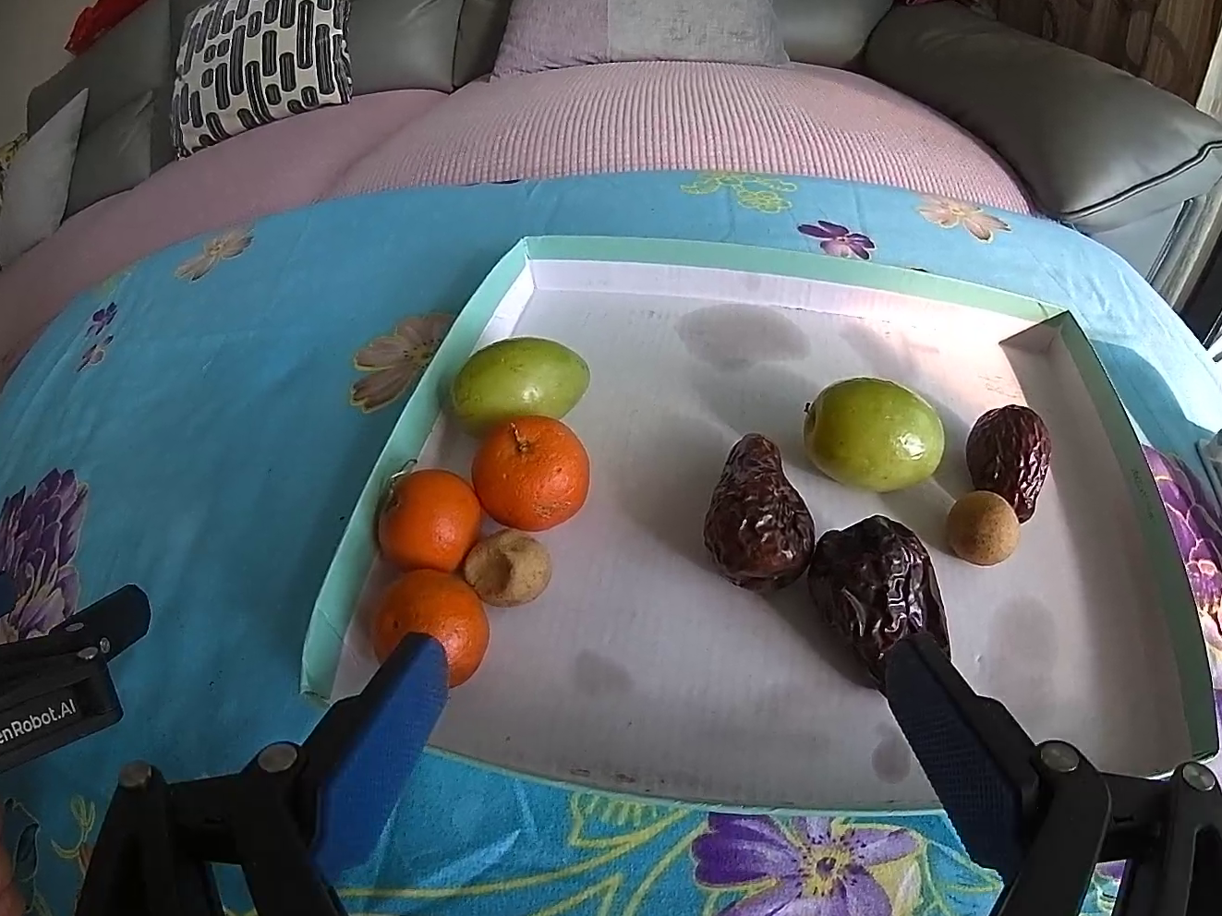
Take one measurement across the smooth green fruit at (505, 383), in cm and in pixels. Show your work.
Actual size ≈ 5.4 cm
Endpoints: (446, 393), (589, 370)
Size in pixels = √((589 - 446)² + (393 - 370)²) = 145 px
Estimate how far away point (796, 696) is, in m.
0.156
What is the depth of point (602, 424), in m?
0.219
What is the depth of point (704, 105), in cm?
46.3
